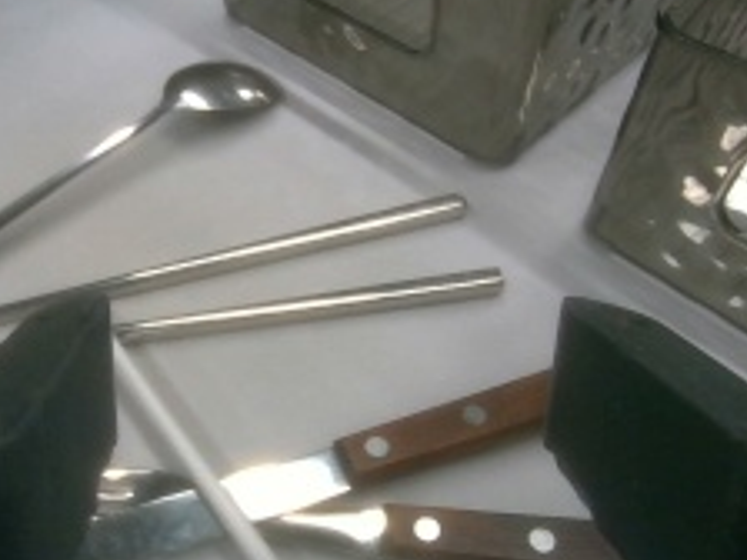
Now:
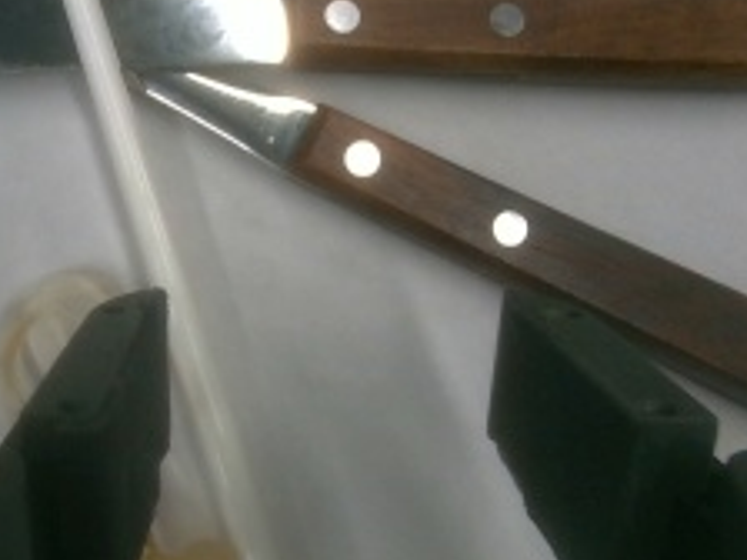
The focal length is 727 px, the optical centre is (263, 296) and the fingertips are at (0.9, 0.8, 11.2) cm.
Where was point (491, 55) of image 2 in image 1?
[474, 437]
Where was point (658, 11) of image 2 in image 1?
[556, 379]
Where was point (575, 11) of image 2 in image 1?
[511, 395]
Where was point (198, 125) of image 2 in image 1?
[310, 545]
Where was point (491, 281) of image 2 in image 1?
out of view
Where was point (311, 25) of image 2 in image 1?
[360, 458]
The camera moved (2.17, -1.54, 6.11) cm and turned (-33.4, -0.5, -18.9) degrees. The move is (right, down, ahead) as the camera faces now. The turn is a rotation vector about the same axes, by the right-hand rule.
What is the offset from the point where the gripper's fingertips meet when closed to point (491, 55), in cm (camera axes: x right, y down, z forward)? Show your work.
In image 1: (474, 437)
Lens distortion: small, but there's too little parallax to triangulate reliably
Estimated depth ≈ 11.9 cm
Right of the camera = (x - centre x) * depth / focal length = (491 - 263) * 11.9 / 727 = 3.7 cm
Down from the camera = (y - centre y) * depth / focal length = (55 - 296) * 11.9 / 727 = -3.9 cm
Offset = (right, down, depth) - fingertips = (3.7, -3.9, 11.9) - (0.9, 0.8, 11.2) = (2.8, -4.7, 0.7) cm
Between the fingers? no
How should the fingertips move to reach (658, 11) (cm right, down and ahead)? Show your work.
In image 1: (556, 379)
Lens distortion: small
Without the rotation = (556, 379) rotated by (33.4, 0.5, 18.9) degrees = (612, 42)
Disparity in x = 612 - 658 = -46 px
Pixels from centre = 612 - 263 = 349 px
Depth = (focal length * move right - pixels from centre * move ahead) / disparity = (727 * 2.17 - 349 * 6.11) / (-46) = (1577.59 - 2132.39) / (-46) = -554.8 / (-46) = 12.1 cm
Right of the camera = (x - centre x) * depth / focal length = (658 - 263) * 12.1 / 727 = 6.6 cm
Down from the camera = (y - centre y) * depth / focal length = (11 - 296) * 12.1 / 727 = -4.7 cm
Offset = (right, down, depth) - fingertips = (6.6, -4.7, 12.1) - (0.9, 0.8, 11.2) = (5.7, -5.5, 0.9) cm
Between the fingers? no
